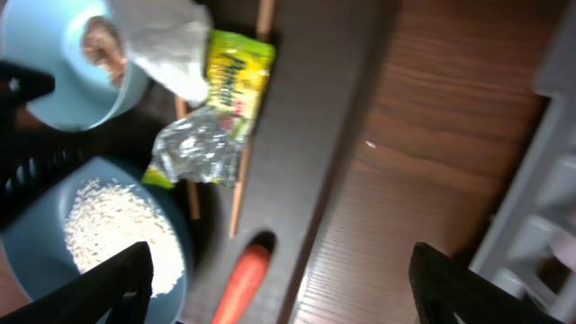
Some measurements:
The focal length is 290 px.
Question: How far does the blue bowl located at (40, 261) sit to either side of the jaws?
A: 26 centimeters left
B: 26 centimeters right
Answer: A

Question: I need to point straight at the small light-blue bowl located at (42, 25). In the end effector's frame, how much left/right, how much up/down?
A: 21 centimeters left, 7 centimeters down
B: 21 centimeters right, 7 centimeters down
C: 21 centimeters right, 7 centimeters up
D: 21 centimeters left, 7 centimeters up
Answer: D

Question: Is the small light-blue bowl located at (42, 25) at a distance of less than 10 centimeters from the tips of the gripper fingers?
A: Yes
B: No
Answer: B

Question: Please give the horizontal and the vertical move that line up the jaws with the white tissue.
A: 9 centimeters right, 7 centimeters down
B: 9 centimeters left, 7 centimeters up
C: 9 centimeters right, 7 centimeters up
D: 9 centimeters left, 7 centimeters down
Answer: B

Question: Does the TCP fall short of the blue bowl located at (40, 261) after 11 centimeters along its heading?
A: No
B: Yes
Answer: B

